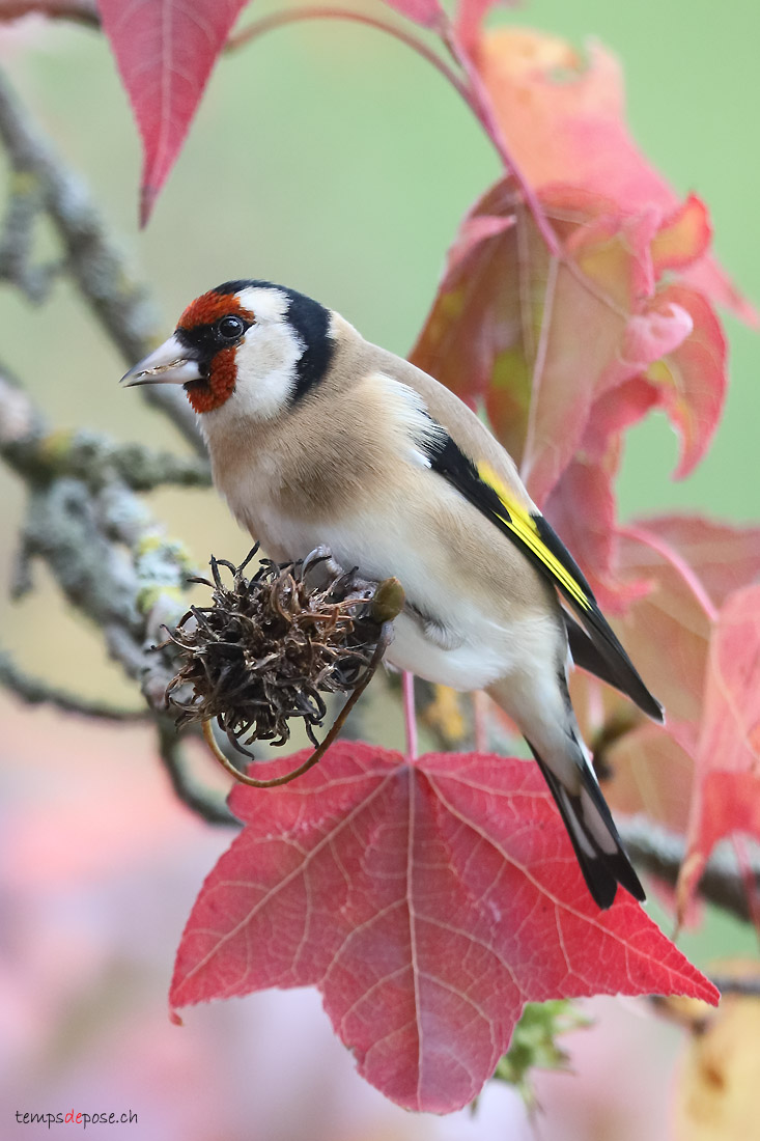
Operator: Calculate the distance from the bird located at (405, 521) to the spiky seed ball located at (277, 645).
Robot: My estimate is 4.6 cm.
Operator: What's the range from the camera to the bird?
Robot: Its depth is about 26.0 cm.
Operator: which is deeper point (25, 971) or the spiky seed ball
Robot: It would be point (25, 971).
